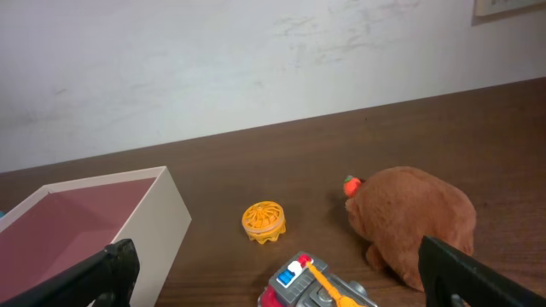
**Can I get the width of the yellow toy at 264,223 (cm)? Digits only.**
4.9

